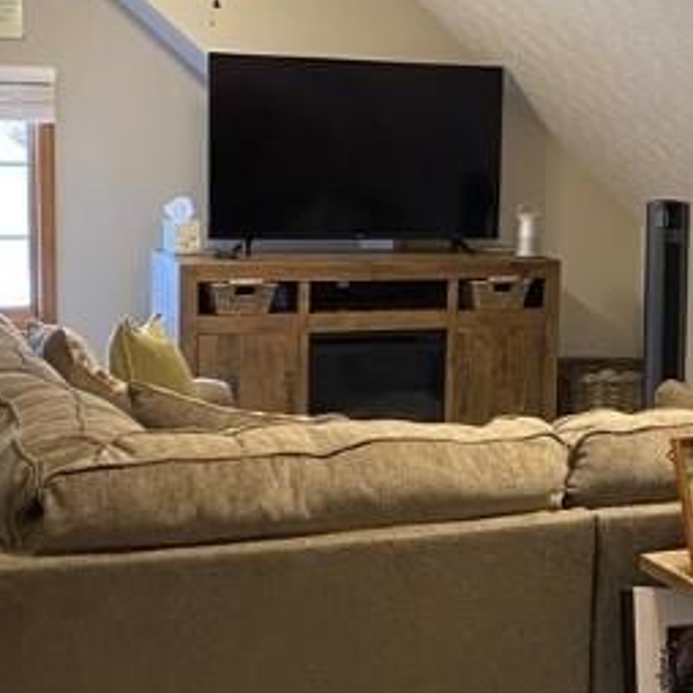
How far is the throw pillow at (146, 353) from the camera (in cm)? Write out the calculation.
Edge pixels: (108, 366), (189, 367)
True size ≈ 22.8 cm
Apparent size = sqrt((189 - 108)^2 + (367 - 366)^2) = 81 px
Focal length ≈ 1540 px
Depth = focal length * true size / apparent size = 1540 * 22.8 / 81 = 433.5 cm
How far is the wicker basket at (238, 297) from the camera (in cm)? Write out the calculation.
Edge pixels: (207, 297), (277, 293)
True size ≈ 29.0 cm
Apparent size = sqrt((277 - 207)^2 + (297 - 293)^2) = 70 px
Depth = focal length * true size / apparent size = 1540 * 29.0 / 70 = 638.0 cm
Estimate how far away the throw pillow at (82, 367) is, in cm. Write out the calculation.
Edge pixels: (43, 327), (125, 409)
True size ≈ 27.1 cm
Apparent size = sqrt((125 - 43)^2 + (409 - 327)^2) = 116 px
Depth = focal length * true size / apparent size = 1540 * 27.1 / 116 = 359.8 cm
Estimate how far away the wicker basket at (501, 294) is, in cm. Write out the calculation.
Edge pixels: (462, 293), (530, 292)
True size ≈ 30.2 cm
Apparent size = sqrt((530 - 462)^2 + (293 - 292)^2) = 68 px
Depth = focal length * true size / apparent size = 1540 * 30.2 / 68 = 683.9 cm
